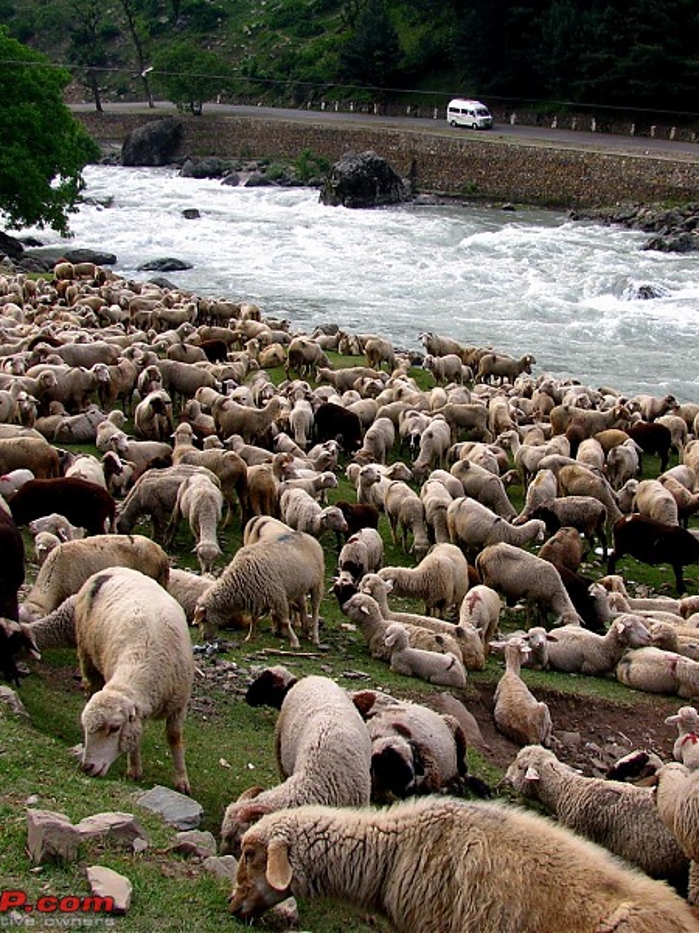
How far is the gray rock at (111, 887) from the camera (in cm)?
519.1
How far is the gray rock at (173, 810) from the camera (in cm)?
634.4
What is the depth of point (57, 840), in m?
5.355
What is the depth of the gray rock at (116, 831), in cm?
567.2
